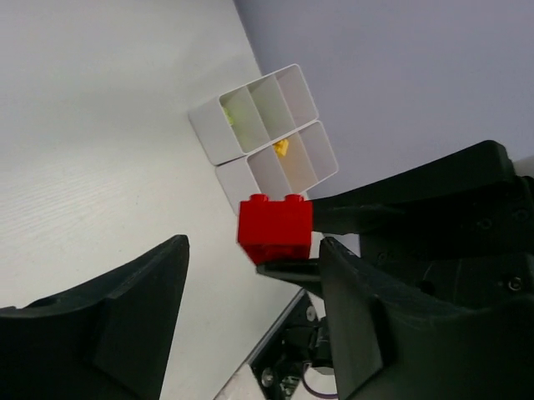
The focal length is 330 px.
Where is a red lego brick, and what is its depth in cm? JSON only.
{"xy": [275, 228], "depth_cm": 13.5}
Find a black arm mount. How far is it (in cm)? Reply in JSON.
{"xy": [425, 324], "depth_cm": 5.2}
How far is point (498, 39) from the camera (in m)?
0.51
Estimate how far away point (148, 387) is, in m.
0.10
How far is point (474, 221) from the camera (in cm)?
15.6
